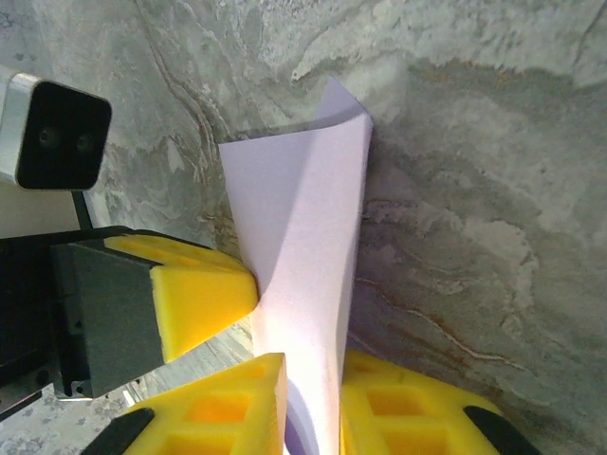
What is the distance between the point at (538, 346) and the point at (507, 32), measured point to point, in meters?
0.056
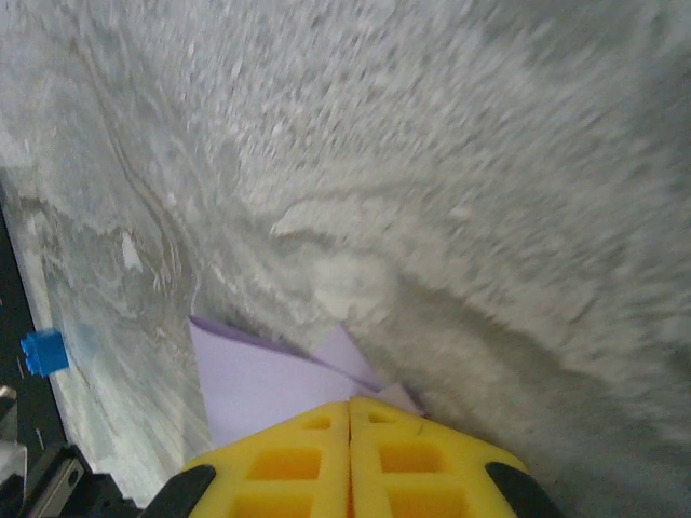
What is the distance between the point at (203, 147) and the point at (212, 140), measured point to point, in meters?
0.006
